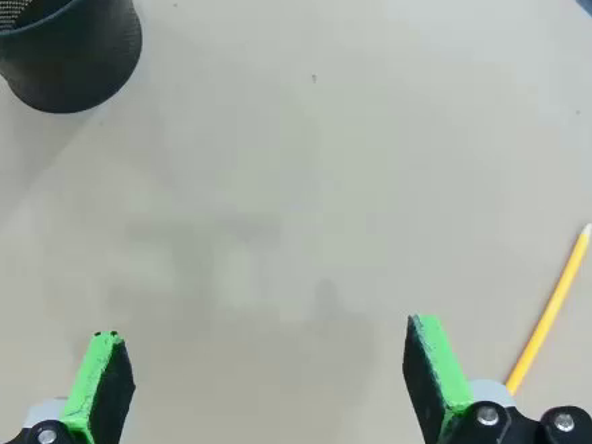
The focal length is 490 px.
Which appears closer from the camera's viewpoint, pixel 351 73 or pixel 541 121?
pixel 351 73

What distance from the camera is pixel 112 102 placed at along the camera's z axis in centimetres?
23.8

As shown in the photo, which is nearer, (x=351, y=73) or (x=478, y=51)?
(x=351, y=73)

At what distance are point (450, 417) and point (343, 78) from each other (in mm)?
209

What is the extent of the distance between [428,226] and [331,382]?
0.102 meters

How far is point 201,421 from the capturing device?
0.235 meters

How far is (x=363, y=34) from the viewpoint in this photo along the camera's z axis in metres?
0.272

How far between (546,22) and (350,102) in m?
0.181

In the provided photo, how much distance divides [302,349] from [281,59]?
0.157 metres

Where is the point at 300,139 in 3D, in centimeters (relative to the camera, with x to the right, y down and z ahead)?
(0.3, -4.4, 25.8)

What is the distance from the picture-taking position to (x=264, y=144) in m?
0.253

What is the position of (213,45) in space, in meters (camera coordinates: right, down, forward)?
(-0.044, -0.097, 0.252)

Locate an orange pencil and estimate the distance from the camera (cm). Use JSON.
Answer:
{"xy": [550, 308], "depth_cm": 28.3}

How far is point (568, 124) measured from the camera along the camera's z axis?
0.302m

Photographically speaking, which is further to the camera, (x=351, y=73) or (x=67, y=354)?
(x=351, y=73)

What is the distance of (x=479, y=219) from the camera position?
0.915 ft

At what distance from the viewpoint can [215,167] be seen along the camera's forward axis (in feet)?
0.810

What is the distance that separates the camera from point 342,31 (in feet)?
0.884
